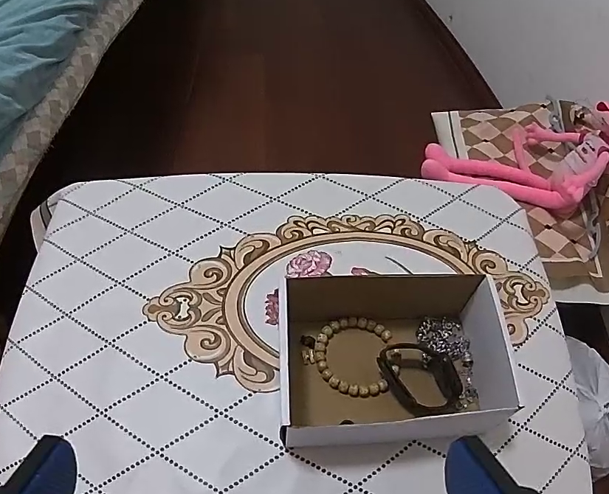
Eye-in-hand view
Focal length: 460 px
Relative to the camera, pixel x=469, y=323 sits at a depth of 39 cm.
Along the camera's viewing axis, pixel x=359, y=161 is 124 cm out.
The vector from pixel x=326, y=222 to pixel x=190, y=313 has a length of 17 cm.
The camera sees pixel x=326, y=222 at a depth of 49 cm.
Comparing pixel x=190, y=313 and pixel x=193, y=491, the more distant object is pixel x=190, y=313.
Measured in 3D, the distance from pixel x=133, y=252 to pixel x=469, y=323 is 34 cm.
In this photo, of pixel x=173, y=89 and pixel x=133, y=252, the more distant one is pixel x=173, y=89.
